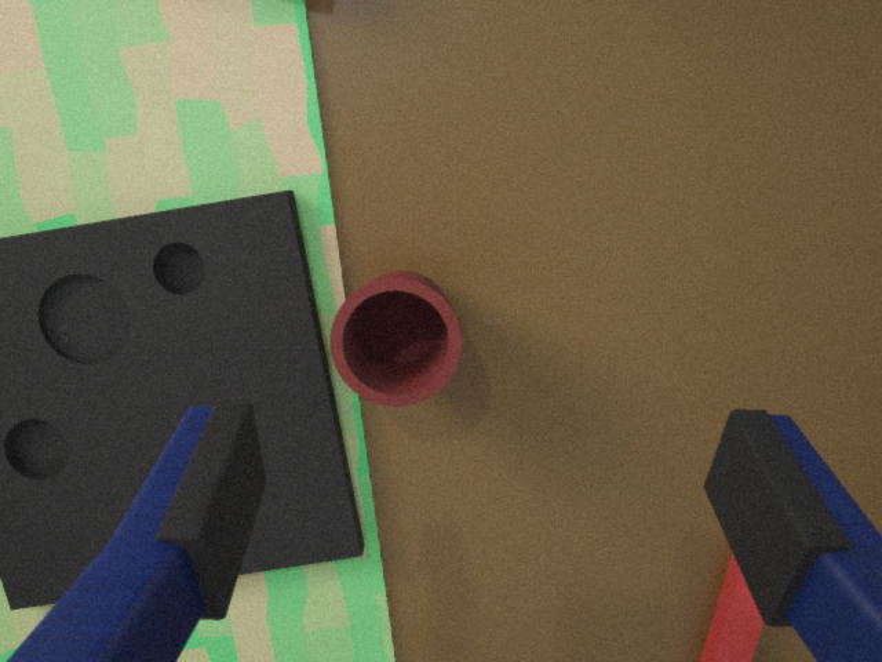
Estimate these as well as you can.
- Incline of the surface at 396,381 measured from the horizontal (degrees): 88
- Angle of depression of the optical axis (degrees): 79
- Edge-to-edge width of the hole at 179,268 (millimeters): 19
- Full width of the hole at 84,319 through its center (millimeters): 34
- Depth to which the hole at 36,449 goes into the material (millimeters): 6
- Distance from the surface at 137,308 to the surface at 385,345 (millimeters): 92
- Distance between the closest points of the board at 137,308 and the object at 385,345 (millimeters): 12
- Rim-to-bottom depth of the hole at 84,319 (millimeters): 3
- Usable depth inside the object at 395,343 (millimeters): 39
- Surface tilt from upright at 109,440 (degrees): 90
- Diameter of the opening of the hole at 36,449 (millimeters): 25
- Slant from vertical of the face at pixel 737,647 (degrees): 90
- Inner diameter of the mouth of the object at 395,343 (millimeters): 34
